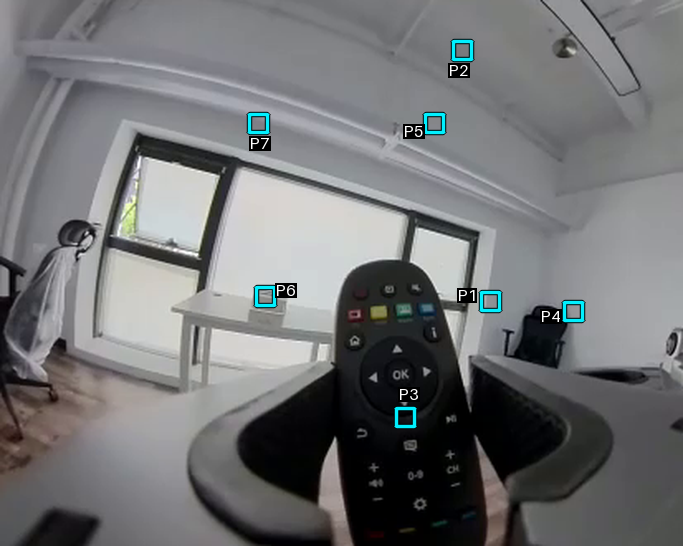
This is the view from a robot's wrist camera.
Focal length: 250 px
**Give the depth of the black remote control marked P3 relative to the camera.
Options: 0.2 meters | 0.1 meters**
0.1 meters

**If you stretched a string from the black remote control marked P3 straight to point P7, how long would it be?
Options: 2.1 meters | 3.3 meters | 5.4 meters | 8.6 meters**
2.1 meters

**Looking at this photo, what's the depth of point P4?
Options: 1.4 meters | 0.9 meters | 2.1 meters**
2.1 meters

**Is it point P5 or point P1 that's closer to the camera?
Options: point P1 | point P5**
point P5

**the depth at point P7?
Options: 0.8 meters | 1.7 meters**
1.7 meters

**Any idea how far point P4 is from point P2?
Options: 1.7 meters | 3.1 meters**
3.1 meters

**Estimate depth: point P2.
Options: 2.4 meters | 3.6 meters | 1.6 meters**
1.6 meters

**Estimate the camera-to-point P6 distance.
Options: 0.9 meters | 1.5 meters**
1.5 meters

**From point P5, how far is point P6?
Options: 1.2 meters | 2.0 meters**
2.0 meters

